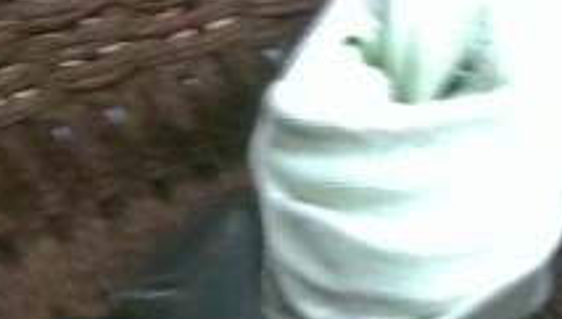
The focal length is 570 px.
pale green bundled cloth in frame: 1
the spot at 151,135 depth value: 15 cm
